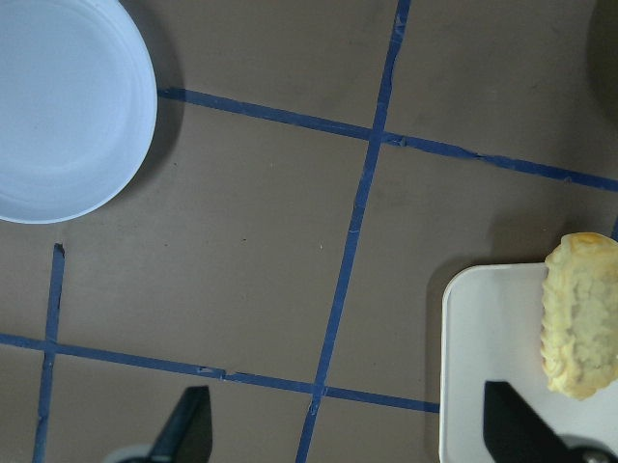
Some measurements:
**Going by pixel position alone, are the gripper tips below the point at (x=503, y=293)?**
Yes.

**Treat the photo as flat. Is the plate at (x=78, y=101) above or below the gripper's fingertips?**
Above.

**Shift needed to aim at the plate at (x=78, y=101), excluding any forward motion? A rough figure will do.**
20 cm to the left, 14 cm up.

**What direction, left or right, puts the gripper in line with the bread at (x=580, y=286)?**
Right.

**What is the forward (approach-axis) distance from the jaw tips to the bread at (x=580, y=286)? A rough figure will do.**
About 20 cm.

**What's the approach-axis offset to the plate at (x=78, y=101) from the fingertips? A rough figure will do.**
About 22 cm.

